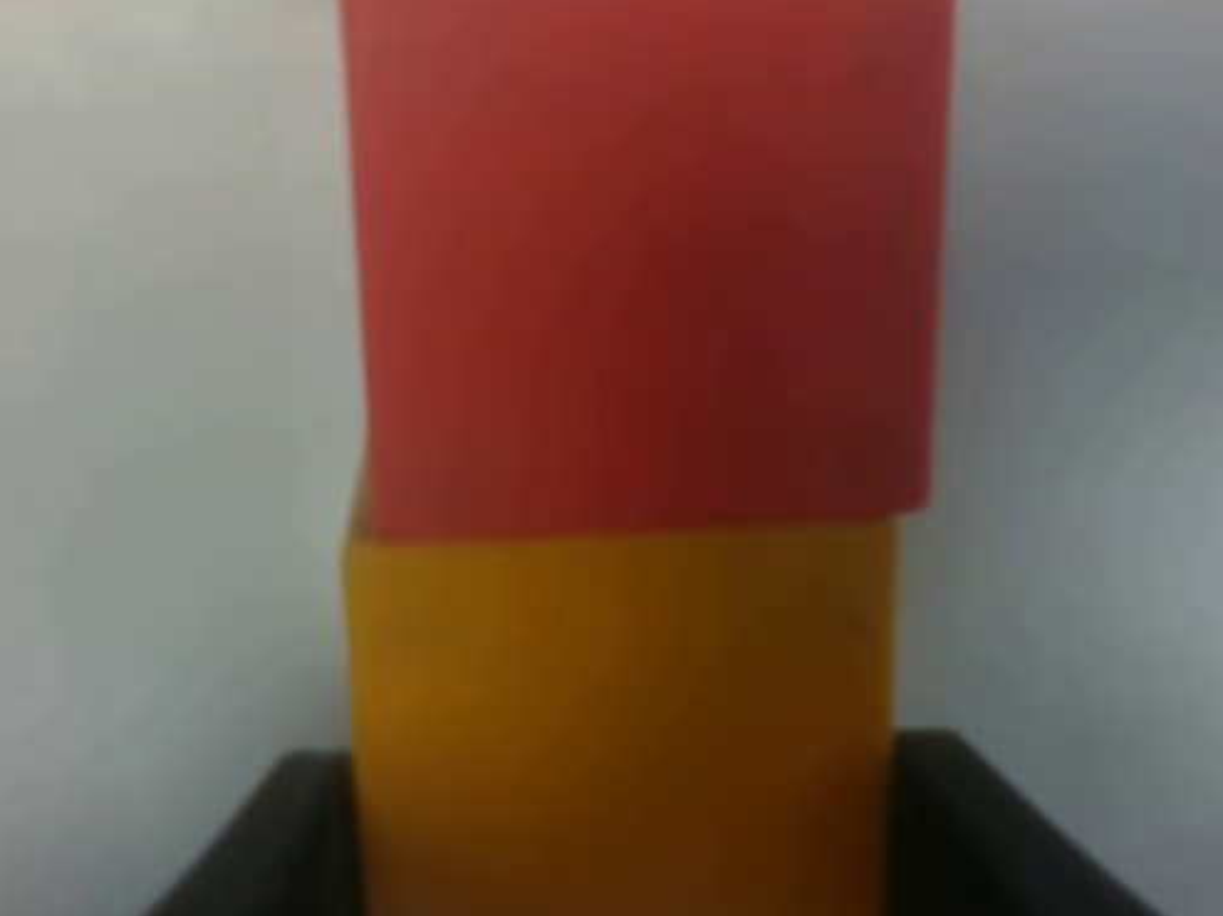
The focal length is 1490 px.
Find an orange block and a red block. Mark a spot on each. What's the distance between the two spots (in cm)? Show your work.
Orange block: at (625, 738), depth ≈ 11.0 cm
Red block: at (652, 162), depth ≈ 9.7 cm
Gap in the image plane ≈ 4.0 cm
Depth gap = 11.0 - 9.7 = 1.3 cm
Straight-line distance = √(gap in the image plane² + depth gap²) = √(4.0² + 1.3²) = 4.2 cm
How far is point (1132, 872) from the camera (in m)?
0.166
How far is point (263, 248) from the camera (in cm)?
13.7
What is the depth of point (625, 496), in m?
0.102
